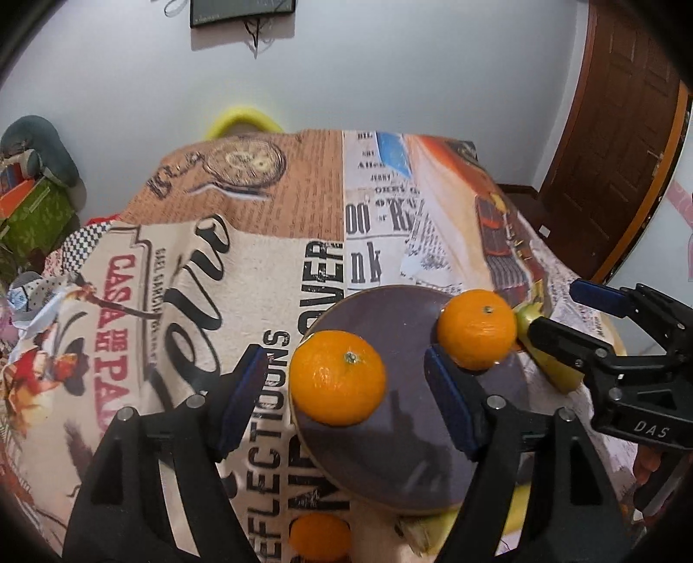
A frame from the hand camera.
- distance from camera to the spot at x=431, y=300 (cm)?
- Its depth is about 23.7 cm.
- how far is the spot at x=348, y=382 from the dark purple plate located at x=416, y=433 in real life
(in cm)
- ~7.6 cm
- Please determine whether the spot at x=474, y=79 is closer to the camera than the spot at x=152, y=395.
- no
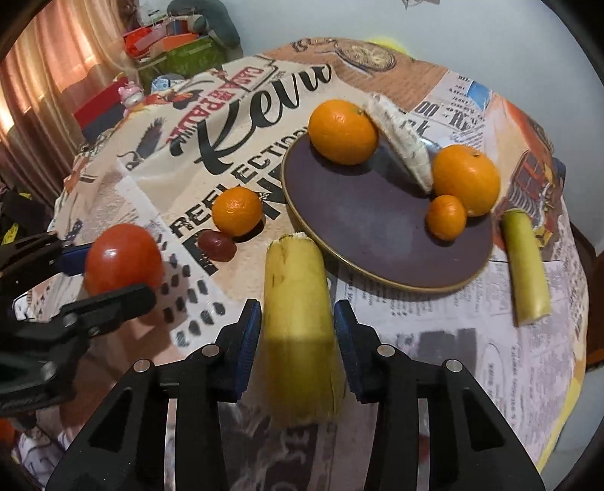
- distance from camera to the plate located at x=378, y=233 (cm)?
- Its depth is about 16.2 cm.
- how far is the plate located at x=378, y=233 from the spot at x=307, y=203 in real life
(in cm)
- ~5.6 cm
- Please determine whether the spot at x=307, y=203 is closer to the camera than the spot at x=143, y=240.
- no
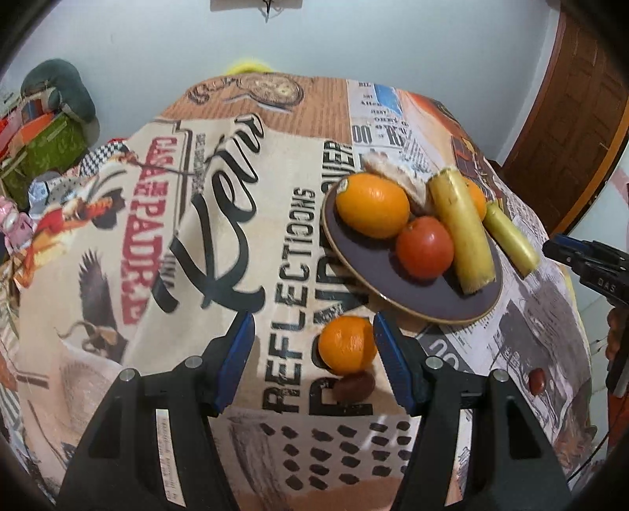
- distance from camera to the small dark brown fruit located at x=354, y=385 (cm)?
- Its depth is about 13.0 cm.
- how far is the spot at x=390, y=69 from the dark plate located at x=432, y=302 in real life
(in cm)
- ~136.0 cm
- Please determine whether the spot at x=162, y=194 is closer to the camera than the tablecloth located at x=117, y=275.
- no
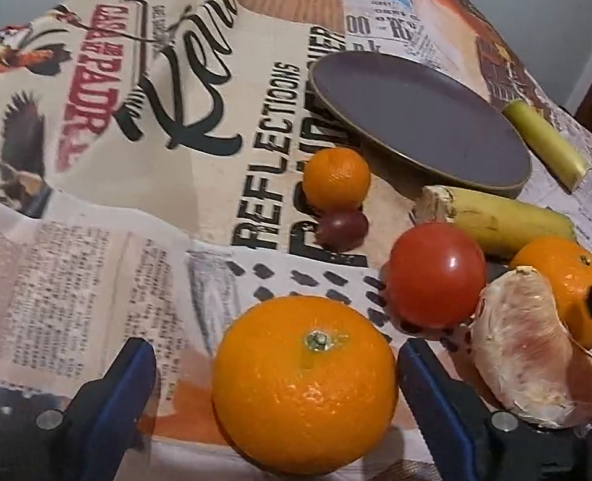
- distance from camera to the plate located at x=418, y=125 (cm)?
- Its depth is about 28.6 cm.
- how far is the plate located at x=418, y=125 from the spot at x=584, y=297 in real life
(in cm)
- ~19.1 cm
- Please determine whether the spot at x=107, y=391 is closer to the camera than the grape located at x=342, y=227.
- yes
